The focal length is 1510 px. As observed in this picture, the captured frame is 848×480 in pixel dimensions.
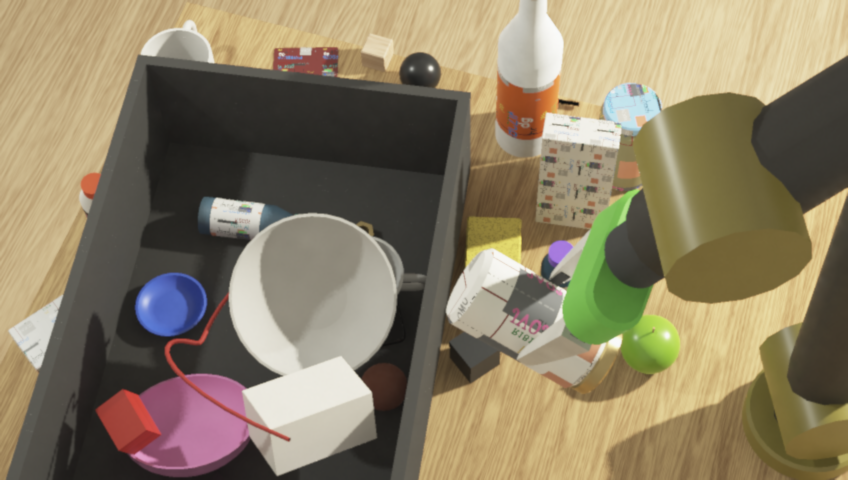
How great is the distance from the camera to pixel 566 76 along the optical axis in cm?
285.4

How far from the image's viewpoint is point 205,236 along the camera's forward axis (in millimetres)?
1859

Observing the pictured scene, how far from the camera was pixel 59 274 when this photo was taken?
6.037 feet

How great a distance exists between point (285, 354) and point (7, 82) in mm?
1432

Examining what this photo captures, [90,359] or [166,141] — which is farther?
[166,141]

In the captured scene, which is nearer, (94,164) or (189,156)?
(189,156)

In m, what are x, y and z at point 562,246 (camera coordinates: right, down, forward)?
(0.158, 0.007, 1.718)

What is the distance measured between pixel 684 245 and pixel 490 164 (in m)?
0.846

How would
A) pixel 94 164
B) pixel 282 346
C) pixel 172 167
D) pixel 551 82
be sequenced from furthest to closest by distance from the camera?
pixel 94 164
pixel 172 167
pixel 551 82
pixel 282 346

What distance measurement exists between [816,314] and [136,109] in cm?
81.4

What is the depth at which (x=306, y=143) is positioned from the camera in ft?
6.171

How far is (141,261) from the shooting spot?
1.843 metres

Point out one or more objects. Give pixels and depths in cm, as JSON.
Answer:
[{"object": "bowl", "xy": [312, 294], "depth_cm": 169.1}, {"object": "ball", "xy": [420, 70], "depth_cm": 191.8}]

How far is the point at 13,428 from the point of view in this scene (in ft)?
5.706

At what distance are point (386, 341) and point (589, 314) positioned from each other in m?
0.584

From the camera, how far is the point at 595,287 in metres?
1.220

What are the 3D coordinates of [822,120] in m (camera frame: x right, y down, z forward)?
(0.286, -0.086, 1.082)

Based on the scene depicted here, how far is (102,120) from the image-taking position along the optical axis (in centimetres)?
282.7
